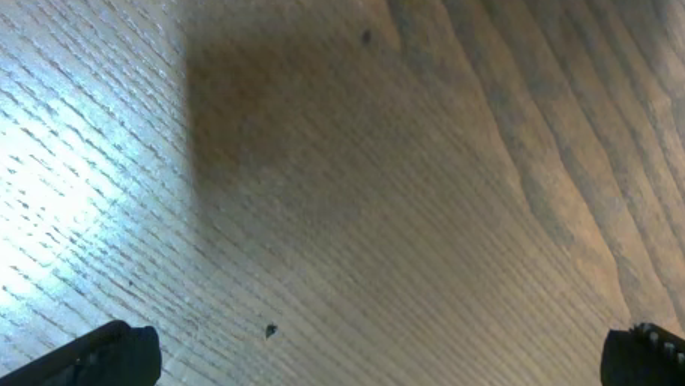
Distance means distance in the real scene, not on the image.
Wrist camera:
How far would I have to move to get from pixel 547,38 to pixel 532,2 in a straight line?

14 millimetres

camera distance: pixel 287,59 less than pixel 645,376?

nope

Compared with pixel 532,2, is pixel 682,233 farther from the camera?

yep

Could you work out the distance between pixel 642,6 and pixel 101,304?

209 millimetres

